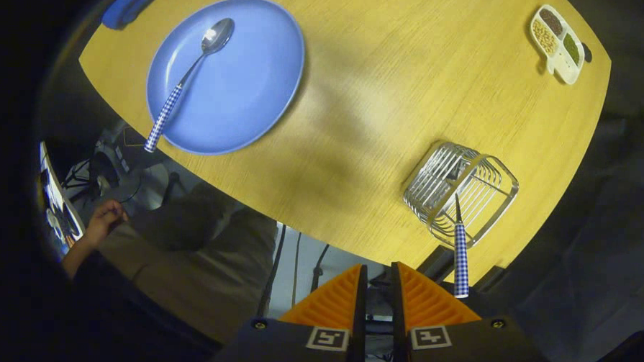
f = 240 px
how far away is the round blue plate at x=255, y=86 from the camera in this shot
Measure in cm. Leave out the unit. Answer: 24.1
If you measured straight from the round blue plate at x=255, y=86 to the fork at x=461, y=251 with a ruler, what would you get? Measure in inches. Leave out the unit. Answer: 11.5
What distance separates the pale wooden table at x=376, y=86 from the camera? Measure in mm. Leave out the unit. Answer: 243
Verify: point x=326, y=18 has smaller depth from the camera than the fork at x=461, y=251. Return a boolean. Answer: false
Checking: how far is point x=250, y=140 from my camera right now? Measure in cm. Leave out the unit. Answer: 23.5
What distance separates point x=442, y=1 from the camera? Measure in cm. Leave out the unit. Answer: 19.5
